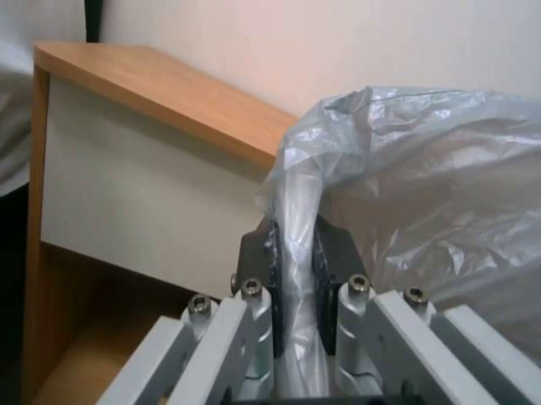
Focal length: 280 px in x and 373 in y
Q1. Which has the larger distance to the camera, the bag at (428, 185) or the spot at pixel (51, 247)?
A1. It would be the spot at pixel (51, 247).

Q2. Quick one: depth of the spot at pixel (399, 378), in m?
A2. Depth: 0.075 meters.

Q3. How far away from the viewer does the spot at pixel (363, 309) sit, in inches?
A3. 3.6 inches.

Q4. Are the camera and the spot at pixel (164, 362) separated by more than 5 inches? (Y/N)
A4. N

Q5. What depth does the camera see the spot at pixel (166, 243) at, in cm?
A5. Its depth is about 32.9 centimeters.

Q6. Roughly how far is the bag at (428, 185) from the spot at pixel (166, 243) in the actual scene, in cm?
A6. They're about 27.9 centimeters apart.

